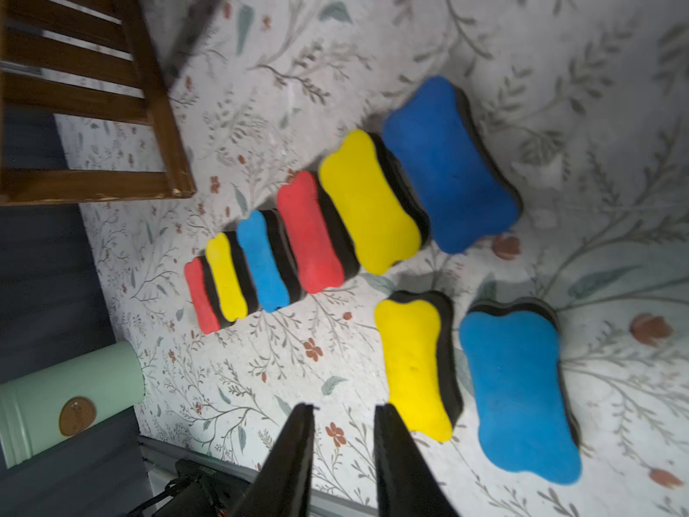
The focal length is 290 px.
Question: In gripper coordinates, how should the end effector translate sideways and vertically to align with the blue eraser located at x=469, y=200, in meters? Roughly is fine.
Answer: 0.05 meters right and 0.05 meters up

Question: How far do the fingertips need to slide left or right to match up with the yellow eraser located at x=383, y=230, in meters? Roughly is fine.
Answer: 0.02 meters right

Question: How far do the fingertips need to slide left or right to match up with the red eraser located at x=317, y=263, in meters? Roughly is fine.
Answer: 0.02 meters left

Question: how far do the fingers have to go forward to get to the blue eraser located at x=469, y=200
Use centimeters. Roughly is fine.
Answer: 6 centimeters

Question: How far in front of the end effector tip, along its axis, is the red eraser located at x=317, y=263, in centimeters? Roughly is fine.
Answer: 10 centimeters

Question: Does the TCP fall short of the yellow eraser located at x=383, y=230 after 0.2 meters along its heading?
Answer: No

